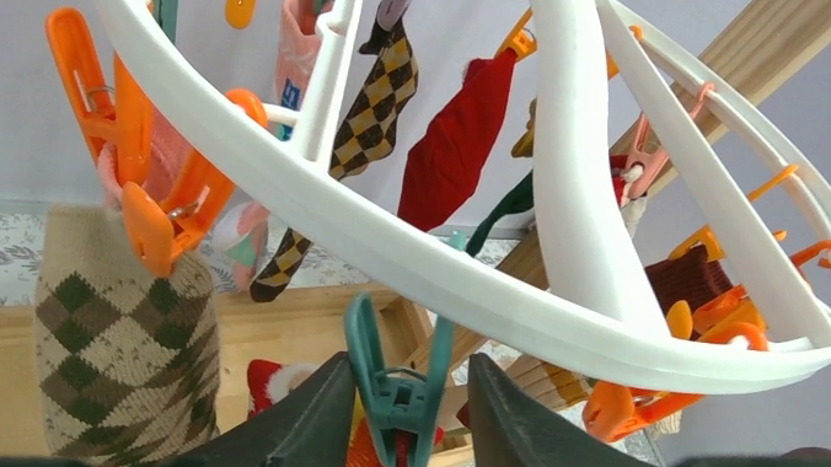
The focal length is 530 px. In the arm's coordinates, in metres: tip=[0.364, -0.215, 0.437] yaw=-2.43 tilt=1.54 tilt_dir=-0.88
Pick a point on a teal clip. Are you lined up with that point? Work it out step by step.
Teal clip: at (392, 406)
Spot straight below the gripper: (413, 360)
Gap right in the image ≈ -0.003 m
Gap up in the image ≈ -0.013 m
Image right, in the arm's axes = (cos(yaw), sin(yaw)) = (cos(-2.43), sin(-2.43)) = (-0.757, -0.653)
Image up, in the arm's axes = (-sin(yaw), cos(yaw)) = (0.653, -0.757)
Move = gap right × image right + gap up × image up = -0.003 × (-0.757, -0.653) + (-0.013) × (0.653, -0.757) = (-0.006, 0.012) m
Target = tip + move = (0.364, -0.215) + (-0.006, 0.012) = (0.358, -0.203) m
Distance to move = √((-0.006)² + 0.012²) = 0.013 m
Lined up (within 0.02 m)? 0.013 < 0.02, so yes
